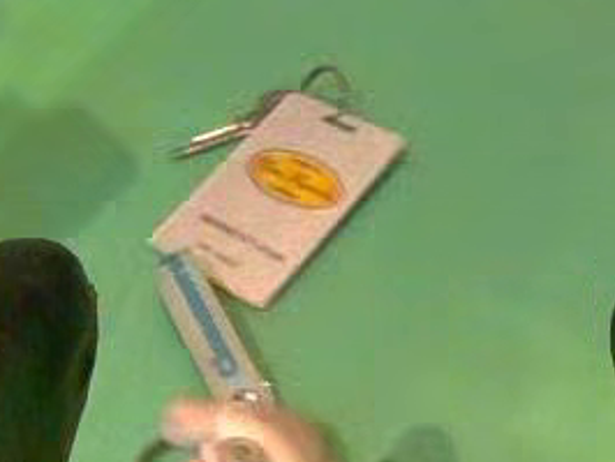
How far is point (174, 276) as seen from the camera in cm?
28.1

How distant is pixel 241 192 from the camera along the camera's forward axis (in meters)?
0.30

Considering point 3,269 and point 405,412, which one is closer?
point 3,269

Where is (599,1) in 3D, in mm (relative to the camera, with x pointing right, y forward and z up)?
(108, 343, 85)

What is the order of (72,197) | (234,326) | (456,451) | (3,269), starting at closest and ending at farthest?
(3,269) < (456,451) < (234,326) < (72,197)

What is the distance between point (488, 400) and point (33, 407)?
0.18 metres

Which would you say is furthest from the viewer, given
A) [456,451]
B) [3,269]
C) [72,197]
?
[72,197]

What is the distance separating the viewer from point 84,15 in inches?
15.31

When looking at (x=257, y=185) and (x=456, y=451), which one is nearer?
(x=456, y=451)

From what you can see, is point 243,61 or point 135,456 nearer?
point 135,456

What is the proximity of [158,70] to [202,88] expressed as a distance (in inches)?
0.91

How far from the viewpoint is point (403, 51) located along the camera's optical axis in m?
0.34

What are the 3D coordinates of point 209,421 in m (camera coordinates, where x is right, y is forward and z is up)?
(-0.025, 0.231, -0.048)

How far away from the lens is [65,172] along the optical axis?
32.6 cm

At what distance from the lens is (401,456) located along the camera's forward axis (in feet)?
0.77

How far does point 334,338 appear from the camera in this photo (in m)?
0.26

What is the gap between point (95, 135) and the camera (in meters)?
0.34

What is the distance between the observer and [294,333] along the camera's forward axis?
266 mm

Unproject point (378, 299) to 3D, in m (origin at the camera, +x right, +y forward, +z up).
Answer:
(0.020, 0.269, -0.020)

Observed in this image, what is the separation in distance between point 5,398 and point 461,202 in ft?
0.74

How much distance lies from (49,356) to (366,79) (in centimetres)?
26.0

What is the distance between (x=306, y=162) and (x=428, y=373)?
8.9 cm
